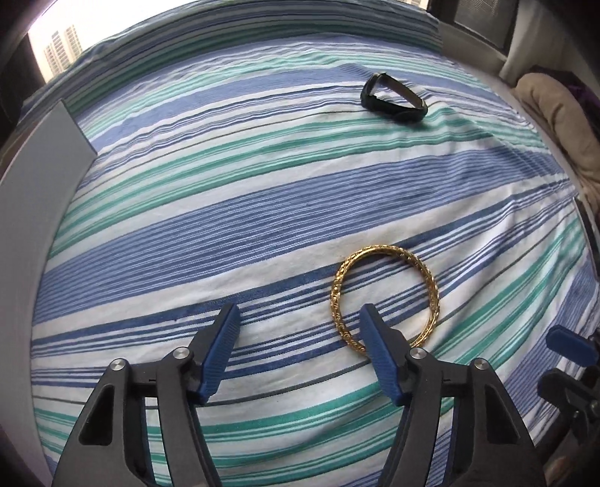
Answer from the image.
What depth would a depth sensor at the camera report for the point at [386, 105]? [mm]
Approximately 191 mm.
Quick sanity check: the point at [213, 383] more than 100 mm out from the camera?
No.
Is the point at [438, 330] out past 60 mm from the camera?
Yes.
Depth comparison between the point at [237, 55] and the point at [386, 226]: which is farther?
The point at [237, 55].
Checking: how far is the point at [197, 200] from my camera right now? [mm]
Approximately 154 mm.
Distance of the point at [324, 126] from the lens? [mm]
Approximately 188 mm.
